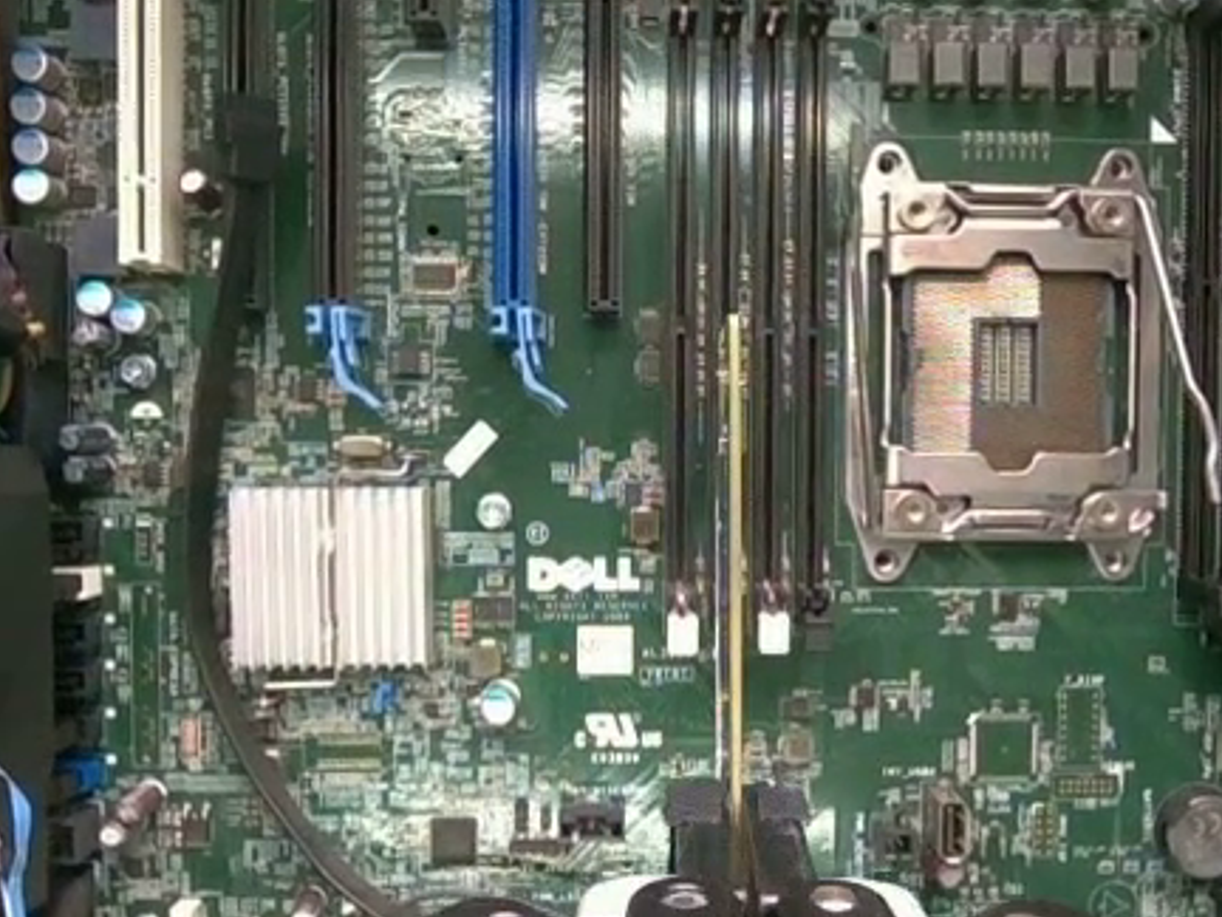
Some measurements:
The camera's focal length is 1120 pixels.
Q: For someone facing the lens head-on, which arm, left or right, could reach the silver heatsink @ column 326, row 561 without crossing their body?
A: right
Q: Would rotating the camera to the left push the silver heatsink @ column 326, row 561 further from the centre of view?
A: no
